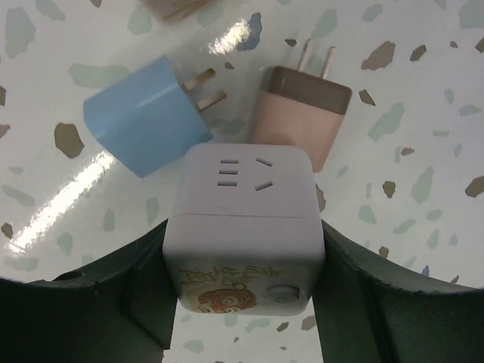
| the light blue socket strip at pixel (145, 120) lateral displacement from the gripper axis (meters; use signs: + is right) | -0.04 |
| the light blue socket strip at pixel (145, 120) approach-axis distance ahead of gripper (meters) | 0.02 |
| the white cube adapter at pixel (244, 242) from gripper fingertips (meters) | 0.05 |
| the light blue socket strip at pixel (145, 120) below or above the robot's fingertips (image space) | above |
